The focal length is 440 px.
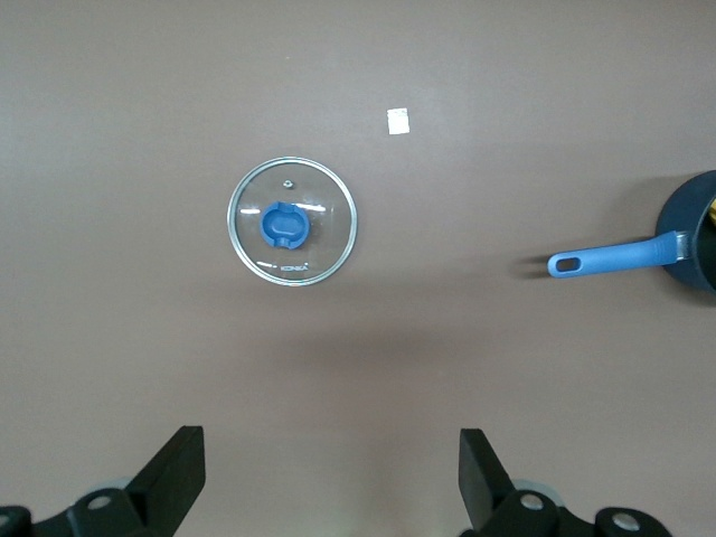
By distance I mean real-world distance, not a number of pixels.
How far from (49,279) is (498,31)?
0.686 m

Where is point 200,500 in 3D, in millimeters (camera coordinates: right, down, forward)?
(-249, 353, 667)

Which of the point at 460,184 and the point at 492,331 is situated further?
the point at 492,331

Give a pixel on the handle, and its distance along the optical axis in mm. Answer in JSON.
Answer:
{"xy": [609, 257], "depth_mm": 499}

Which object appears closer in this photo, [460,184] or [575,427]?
[460,184]

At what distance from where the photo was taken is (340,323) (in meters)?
0.608

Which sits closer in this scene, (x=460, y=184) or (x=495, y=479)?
(x=495, y=479)

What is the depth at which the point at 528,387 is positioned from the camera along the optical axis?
61.2 centimetres

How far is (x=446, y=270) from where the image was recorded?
588mm

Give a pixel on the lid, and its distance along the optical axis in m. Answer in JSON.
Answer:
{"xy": [294, 220], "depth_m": 0.546}

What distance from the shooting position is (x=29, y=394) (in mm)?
646

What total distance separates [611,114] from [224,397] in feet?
2.128

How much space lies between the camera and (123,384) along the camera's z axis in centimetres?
63.6

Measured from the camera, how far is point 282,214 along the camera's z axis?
54.7 cm

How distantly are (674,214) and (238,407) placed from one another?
0.638 metres

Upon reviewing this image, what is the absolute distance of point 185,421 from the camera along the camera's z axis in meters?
0.643

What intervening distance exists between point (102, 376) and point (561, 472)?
0.688 metres

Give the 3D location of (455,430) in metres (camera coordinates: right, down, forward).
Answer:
(0.137, 0.227, 0.626)

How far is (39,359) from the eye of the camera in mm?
634
